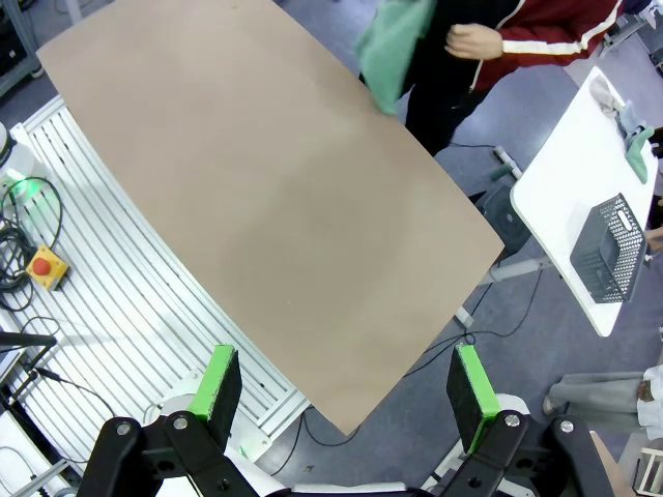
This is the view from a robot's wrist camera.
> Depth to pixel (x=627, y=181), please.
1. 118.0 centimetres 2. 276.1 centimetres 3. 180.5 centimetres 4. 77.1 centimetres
1
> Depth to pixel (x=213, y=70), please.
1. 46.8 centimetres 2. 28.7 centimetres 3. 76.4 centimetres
3
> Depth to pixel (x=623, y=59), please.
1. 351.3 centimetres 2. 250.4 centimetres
2
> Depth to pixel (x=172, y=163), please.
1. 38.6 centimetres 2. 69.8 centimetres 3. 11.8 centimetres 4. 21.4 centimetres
2
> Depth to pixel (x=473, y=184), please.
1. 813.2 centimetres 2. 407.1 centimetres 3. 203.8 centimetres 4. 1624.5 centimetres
3
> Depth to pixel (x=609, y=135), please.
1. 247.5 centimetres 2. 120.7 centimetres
2
